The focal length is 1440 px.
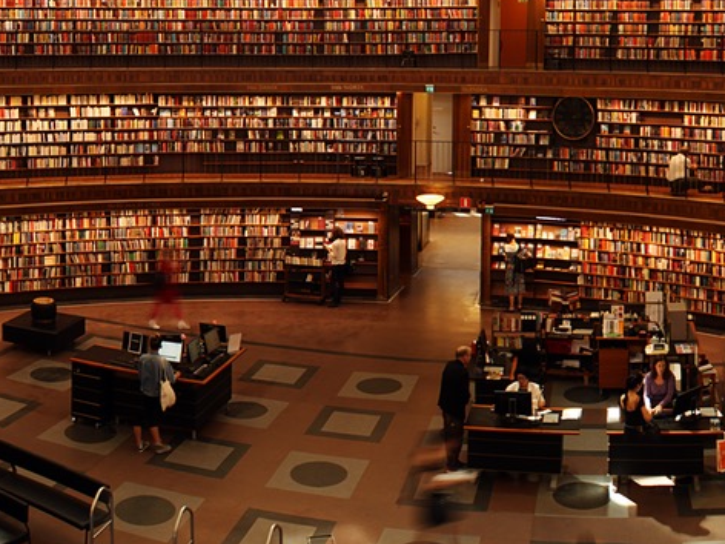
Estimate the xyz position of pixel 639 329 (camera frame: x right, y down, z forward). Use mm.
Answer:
(2893, 601, 15265)

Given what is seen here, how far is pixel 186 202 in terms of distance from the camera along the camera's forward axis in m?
18.4

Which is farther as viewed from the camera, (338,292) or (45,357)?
(338,292)

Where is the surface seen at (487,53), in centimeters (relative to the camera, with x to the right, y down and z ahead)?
(165, -289, 1910)

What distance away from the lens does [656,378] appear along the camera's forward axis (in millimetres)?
12633

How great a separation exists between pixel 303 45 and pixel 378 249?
9.88 feet

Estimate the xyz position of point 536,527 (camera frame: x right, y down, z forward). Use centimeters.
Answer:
(133, 196, 1116)

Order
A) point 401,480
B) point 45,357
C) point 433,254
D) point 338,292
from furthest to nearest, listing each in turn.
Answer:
point 433,254 → point 338,292 → point 45,357 → point 401,480

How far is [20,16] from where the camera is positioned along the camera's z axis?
18.6 meters

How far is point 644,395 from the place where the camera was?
12.5 m

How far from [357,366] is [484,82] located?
4.81 metres

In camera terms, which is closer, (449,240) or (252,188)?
(252,188)

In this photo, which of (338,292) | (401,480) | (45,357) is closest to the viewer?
(401,480)

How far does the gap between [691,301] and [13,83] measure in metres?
8.85

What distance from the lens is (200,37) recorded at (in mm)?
19319

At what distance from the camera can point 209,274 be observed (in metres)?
19.3

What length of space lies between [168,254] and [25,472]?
714cm

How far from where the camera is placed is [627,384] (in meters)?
14.4

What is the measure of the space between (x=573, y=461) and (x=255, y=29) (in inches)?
354

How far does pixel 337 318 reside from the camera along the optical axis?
58.9ft

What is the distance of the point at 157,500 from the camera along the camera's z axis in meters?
11.5

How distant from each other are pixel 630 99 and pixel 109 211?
22.2 feet

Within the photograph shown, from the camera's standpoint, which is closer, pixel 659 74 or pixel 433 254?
pixel 659 74
